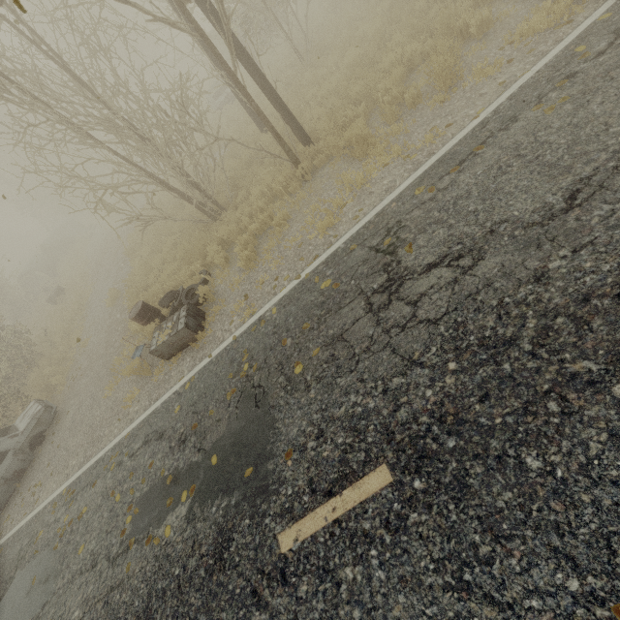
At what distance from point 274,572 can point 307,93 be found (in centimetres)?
1242

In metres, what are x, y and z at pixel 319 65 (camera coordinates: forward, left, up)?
(11.33, -0.34, 8.94)

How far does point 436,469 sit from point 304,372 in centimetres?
209

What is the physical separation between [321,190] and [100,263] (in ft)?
60.4

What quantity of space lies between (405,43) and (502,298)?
820cm

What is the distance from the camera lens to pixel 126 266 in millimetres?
15320

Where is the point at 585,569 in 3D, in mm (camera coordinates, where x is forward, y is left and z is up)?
(2096, -1863, -1752)

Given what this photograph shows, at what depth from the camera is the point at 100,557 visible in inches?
201

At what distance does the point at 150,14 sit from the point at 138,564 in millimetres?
9127

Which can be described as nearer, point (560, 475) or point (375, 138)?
point (560, 475)

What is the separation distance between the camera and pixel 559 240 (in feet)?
10.6

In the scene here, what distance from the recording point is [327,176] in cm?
741

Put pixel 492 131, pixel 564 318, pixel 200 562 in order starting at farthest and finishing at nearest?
pixel 492 131 → pixel 200 562 → pixel 564 318

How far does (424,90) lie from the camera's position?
6.74 m

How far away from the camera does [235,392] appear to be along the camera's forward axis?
5.17 metres

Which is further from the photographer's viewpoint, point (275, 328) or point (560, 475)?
point (275, 328)

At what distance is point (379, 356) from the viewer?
12.6 feet

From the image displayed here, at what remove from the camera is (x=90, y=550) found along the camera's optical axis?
5344 millimetres

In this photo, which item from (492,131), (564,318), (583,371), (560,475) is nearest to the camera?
(560,475)

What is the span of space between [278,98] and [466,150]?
16.4 feet

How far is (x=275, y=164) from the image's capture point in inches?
394
